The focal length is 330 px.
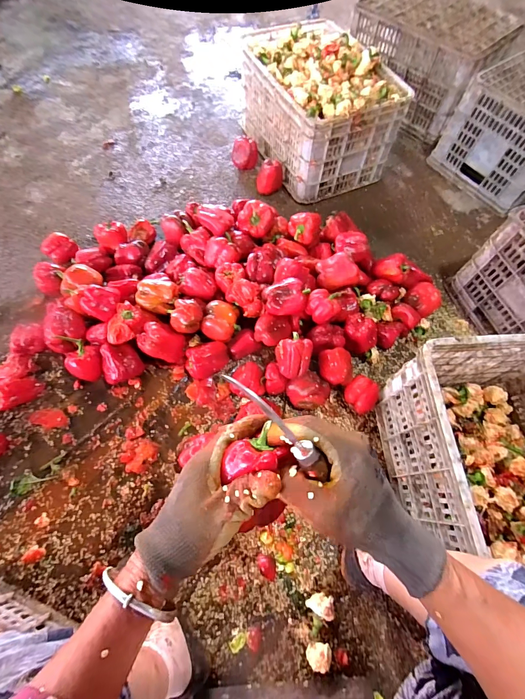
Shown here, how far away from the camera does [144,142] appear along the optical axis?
4.009 feet

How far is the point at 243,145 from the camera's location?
1104 millimetres

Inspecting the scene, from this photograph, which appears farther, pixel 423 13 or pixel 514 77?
pixel 423 13

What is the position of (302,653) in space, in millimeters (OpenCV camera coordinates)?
(74, 563, 614)

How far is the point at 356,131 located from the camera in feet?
3.120

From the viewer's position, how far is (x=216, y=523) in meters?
0.262

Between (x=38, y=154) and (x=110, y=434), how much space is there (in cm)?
106.4

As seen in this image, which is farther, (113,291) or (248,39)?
(248,39)

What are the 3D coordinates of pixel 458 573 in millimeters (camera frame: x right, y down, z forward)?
(147, 168, 248)

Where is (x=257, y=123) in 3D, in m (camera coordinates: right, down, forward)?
(-0.017, -0.778, 1.142)

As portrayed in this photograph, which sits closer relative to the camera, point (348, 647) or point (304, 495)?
point (304, 495)

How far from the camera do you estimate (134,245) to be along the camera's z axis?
0.903m

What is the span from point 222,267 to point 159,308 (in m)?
0.185

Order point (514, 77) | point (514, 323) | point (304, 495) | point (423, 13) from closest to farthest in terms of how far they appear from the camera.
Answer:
point (304, 495), point (514, 323), point (514, 77), point (423, 13)

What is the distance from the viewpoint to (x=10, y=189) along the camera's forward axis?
1.100 m

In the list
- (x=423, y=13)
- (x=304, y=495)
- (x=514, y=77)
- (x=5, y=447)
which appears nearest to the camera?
(x=304, y=495)

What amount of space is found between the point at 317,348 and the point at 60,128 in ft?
4.212

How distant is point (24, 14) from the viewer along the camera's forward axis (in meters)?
1.583

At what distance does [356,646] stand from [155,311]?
807mm

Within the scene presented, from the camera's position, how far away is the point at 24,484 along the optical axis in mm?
702

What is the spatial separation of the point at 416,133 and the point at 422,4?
0.393m

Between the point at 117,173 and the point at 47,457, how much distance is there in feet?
3.121

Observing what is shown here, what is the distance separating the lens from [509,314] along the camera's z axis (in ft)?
2.716
